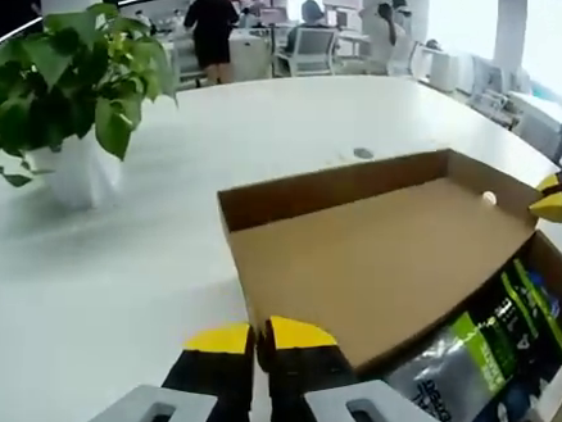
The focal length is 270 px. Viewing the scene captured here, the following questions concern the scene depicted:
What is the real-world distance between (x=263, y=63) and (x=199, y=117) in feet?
8.25

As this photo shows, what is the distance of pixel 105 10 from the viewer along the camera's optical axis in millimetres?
208

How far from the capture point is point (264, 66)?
272.2 centimetres

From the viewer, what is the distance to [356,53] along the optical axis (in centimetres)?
266.9

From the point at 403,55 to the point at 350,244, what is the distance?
3.55m

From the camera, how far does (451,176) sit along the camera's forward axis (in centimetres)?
28.4

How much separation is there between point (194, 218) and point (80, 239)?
17.3cm

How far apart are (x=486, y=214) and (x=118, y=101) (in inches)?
17.30

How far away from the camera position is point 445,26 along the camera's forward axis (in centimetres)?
348.5

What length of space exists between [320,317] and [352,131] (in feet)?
1.56

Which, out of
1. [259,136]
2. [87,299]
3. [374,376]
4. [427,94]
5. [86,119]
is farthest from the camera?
[427,94]

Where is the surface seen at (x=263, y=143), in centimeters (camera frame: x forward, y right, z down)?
(50.1, -3.2, -12.9)

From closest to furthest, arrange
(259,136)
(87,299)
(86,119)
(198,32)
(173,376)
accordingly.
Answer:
(173,376) < (87,299) < (86,119) < (259,136) < (198,32)

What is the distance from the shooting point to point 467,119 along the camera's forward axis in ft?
2.24

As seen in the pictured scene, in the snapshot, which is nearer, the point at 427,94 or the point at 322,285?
the point at 322,285

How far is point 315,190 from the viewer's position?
0.23 m

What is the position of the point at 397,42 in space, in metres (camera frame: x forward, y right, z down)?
(2.588, 1.444, -1.991)

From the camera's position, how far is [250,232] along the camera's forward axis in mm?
223

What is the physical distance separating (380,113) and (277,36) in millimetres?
2750

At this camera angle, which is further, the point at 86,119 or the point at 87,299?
the point at 86,119

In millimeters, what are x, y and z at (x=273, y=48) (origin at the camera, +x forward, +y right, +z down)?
(2685, -53, -1848)

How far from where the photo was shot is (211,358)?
3.15 inches

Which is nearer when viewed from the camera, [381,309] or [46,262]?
[381,309]
